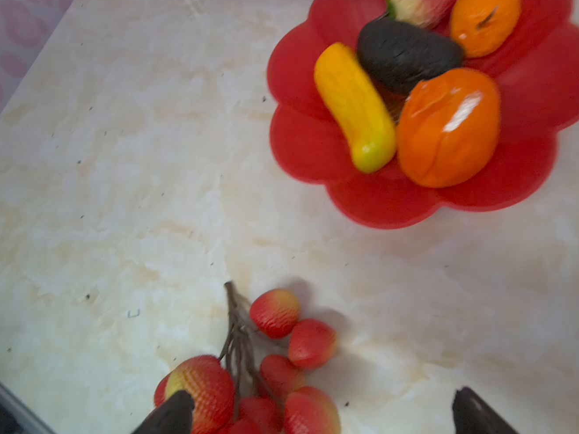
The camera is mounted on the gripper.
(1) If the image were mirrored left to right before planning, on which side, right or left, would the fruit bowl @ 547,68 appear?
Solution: Left.
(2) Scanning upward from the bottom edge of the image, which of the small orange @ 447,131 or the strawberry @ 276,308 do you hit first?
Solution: The strawberry.
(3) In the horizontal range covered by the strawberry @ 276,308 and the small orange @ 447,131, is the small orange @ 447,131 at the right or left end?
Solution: Right.
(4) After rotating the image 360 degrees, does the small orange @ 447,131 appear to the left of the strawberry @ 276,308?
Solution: No.
